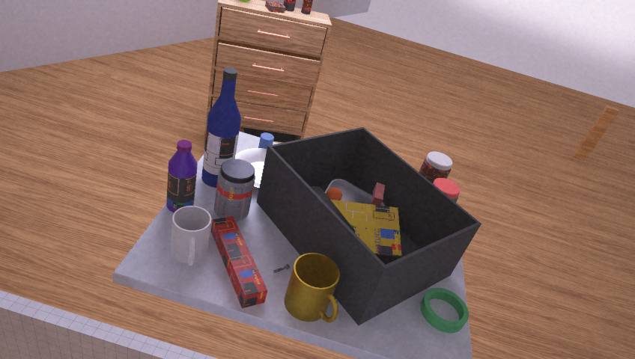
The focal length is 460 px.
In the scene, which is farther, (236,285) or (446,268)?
(446,268)

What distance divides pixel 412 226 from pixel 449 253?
0.568 feet

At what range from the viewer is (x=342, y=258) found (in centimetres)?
90.3

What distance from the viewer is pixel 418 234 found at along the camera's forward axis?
44.38 inches

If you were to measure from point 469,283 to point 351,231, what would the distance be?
5.280 ft

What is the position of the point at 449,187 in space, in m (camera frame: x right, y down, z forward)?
(0.327, 0.019, 1.130)

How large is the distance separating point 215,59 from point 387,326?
182.2cm

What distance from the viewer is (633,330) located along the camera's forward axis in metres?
2.27

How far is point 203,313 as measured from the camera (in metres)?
1.78

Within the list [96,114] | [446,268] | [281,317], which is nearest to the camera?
[281,317]

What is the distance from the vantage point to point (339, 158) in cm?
122.1

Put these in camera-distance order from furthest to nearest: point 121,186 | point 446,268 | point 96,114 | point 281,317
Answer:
1. point 96,114
2. point 121,186
3. point 446,268
4. point 281,317

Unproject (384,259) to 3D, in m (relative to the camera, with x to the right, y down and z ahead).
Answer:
(0.157, 0.189, 1.072)

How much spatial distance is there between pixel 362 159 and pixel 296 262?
44.8 cm

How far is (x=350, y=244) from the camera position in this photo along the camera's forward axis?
34.42 inches

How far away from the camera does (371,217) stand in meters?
1.08

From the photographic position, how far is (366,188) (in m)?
1.24

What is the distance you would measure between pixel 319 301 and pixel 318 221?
0.17 metres

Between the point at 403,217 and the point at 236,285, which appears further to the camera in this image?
the point at 403,217

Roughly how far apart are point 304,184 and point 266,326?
11.45 inches

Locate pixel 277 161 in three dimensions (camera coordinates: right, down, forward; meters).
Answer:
(-0.089, -0.039, 1.017)

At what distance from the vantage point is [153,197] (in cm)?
223.2
